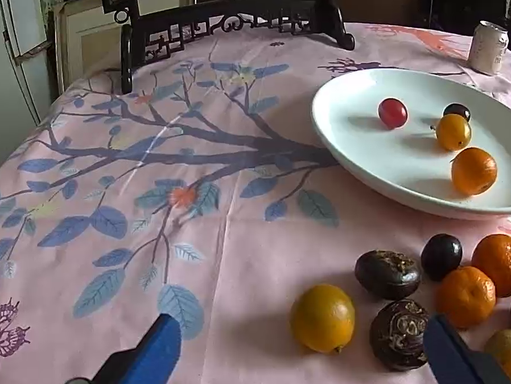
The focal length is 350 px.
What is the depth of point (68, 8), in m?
0.975
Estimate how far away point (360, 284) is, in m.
0.222
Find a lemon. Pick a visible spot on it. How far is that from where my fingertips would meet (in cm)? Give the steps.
Where the fingertips would meet: at (300, 313), depth: about 13.1 cm
Lemon: at (321, 318), depth: about 17.7 cm
Forward = object depth - fingertip depth = 17.7 - 13.1 = 4.6 cm
Right of the fingertips: about 1.1 cm
Down from the fingertips: about 1.5 cm
Total distance = sqrt(forward^2 + right^2 + down^2) = sqrt(4.6^2 + 1.1^2 + 1.5^2) = 5.0 cm
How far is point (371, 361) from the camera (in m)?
0.185
